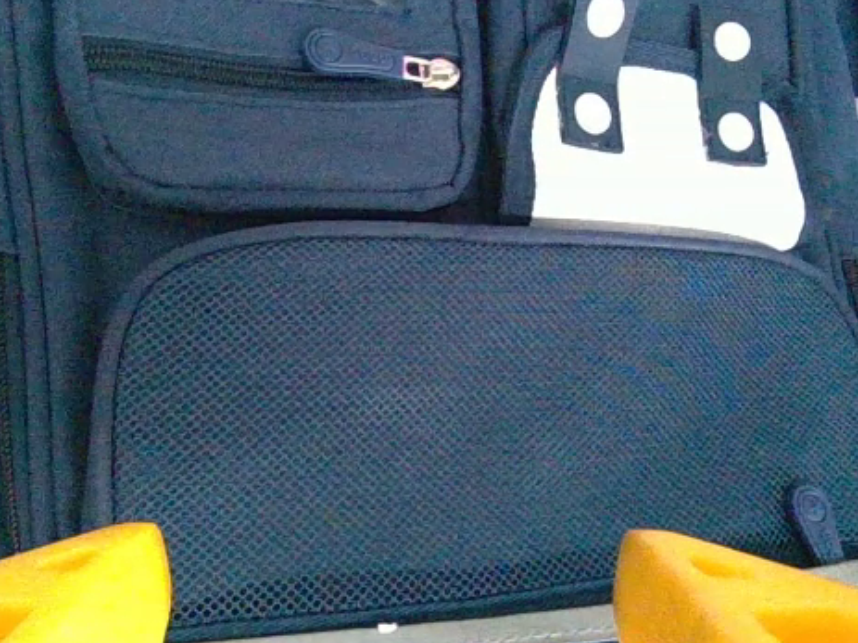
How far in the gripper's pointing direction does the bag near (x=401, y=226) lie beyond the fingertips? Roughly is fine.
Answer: 119 mm.
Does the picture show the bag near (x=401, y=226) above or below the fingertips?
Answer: Above.
